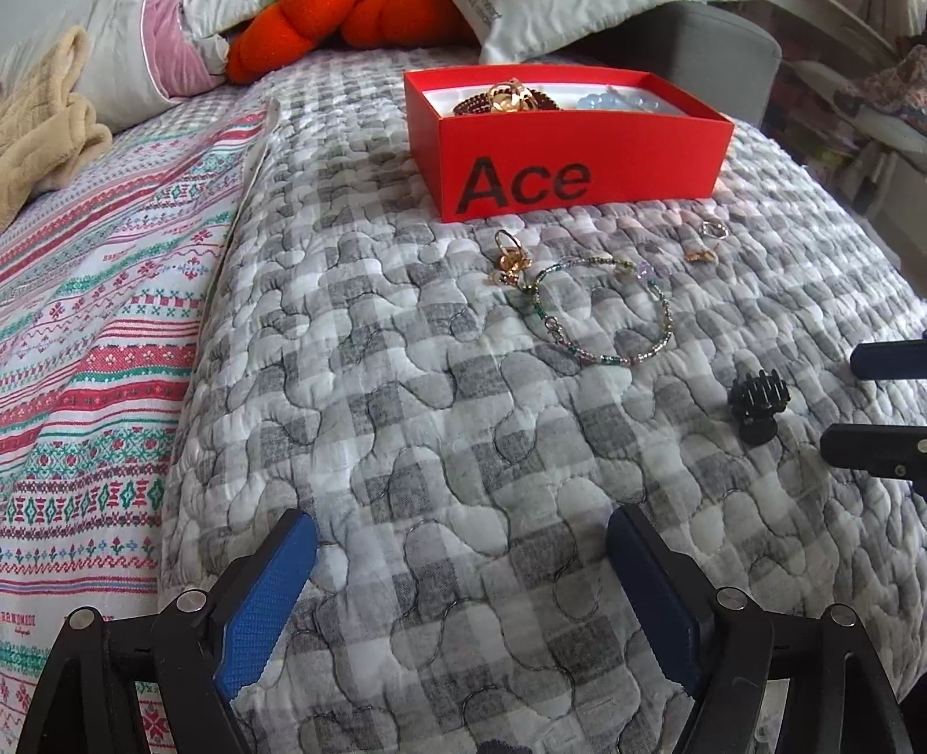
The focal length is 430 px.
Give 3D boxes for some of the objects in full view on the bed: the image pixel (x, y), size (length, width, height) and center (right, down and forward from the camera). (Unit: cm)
black hair claw clip: [755, 402]; [2.2, 1.7, 1.8]; [10.9, 1.0, 13.0] cm

